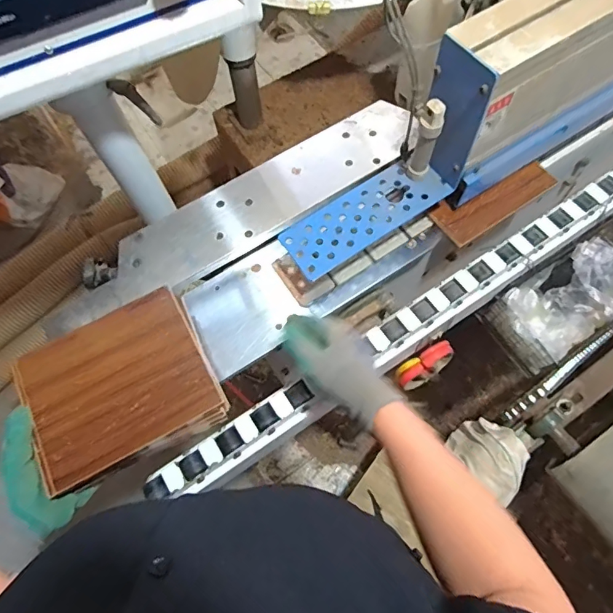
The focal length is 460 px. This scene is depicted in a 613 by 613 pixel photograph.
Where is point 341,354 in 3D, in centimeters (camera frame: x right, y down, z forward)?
(3.7, 5.0, 48.4)

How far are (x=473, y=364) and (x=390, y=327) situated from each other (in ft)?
3.294

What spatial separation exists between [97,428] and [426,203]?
472 millimetres

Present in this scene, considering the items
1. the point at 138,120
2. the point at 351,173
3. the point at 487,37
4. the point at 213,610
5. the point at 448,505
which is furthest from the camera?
the point at 138,120

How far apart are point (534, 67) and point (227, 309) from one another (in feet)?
2.216

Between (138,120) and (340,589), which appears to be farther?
(138,120)

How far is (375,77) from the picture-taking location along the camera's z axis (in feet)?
4.220

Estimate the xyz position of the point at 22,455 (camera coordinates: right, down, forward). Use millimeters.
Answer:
(-282, 148, 462)

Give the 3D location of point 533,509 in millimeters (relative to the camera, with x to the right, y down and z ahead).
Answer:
(708, 633, 1447)

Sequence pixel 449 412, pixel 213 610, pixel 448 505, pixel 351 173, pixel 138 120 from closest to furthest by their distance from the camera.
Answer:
pixel 213 610 < pixel 448 505 < pixel 351 173 < pixel 449 412 < pixel 138 120

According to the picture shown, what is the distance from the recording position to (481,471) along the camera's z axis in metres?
0.821

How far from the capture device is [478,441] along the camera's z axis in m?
0.850

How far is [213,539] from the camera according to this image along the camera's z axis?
11.20 inches

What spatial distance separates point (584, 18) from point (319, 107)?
0.824 m

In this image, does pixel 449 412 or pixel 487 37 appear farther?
pixel 449 412

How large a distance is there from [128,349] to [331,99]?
3.100 feet

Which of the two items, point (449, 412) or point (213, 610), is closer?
point (213, 610)

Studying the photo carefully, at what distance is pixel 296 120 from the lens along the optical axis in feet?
3.984

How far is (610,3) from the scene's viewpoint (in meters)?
0.472

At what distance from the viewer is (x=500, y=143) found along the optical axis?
1.844ft

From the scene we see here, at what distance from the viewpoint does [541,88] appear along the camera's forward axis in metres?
0.510

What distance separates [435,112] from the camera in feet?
1.668

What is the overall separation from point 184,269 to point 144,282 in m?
0.054
